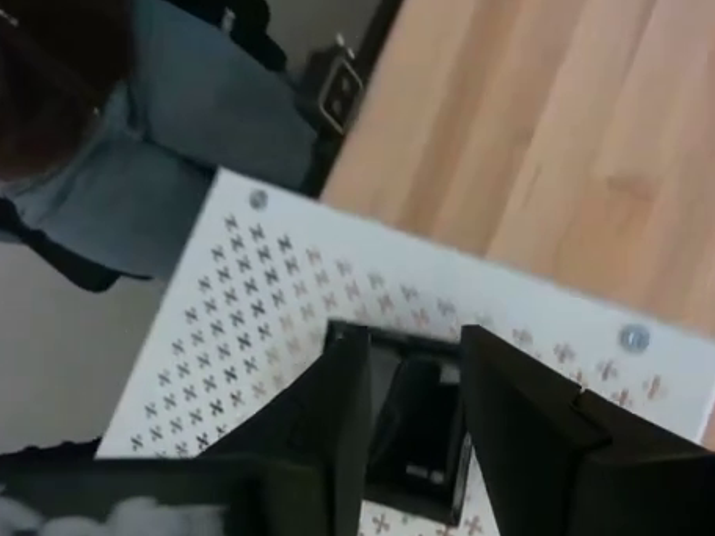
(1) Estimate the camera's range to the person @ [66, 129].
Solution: 27.6 in
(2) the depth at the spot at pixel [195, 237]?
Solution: 10.0 in
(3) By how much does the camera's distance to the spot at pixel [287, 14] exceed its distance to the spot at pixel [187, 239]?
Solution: 28.6 in
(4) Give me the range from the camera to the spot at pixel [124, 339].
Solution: 55.9 in
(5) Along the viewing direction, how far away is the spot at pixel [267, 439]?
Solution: 2.4 in
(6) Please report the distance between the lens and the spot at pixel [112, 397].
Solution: 55.2 in
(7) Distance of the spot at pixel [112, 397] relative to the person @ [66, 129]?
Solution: 36.4 in
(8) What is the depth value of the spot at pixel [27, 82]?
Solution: 25.6 in
